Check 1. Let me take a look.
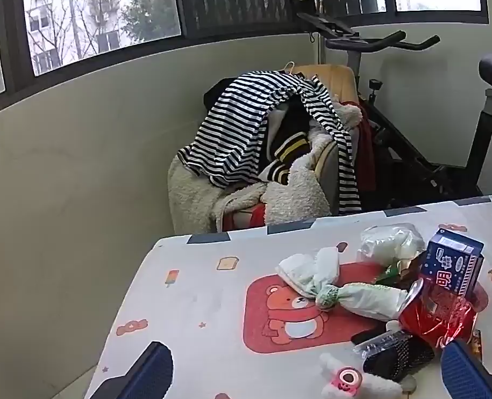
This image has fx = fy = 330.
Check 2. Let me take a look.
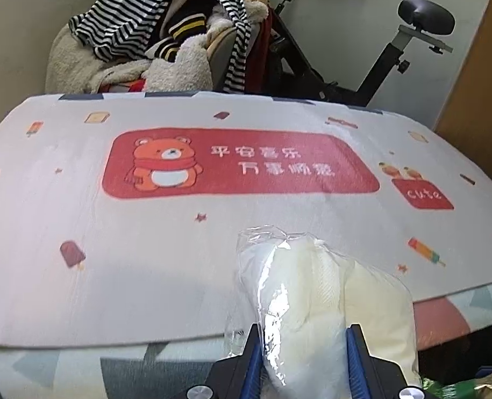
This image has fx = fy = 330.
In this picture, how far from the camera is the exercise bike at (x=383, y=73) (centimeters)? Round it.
106 cm
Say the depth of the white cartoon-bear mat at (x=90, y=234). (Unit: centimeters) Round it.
31 cm
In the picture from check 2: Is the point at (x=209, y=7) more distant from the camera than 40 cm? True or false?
true
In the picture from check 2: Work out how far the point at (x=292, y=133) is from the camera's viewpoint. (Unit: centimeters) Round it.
55 cm
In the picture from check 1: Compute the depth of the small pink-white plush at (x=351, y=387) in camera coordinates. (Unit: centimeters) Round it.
30 cm
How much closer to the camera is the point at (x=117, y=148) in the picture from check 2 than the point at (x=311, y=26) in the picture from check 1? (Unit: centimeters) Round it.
77 cm
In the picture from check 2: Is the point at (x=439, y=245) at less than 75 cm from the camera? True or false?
true
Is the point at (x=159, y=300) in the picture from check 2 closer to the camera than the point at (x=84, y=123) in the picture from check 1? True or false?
true
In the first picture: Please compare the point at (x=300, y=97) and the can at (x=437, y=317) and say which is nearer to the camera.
the can at (x=437, y=317)
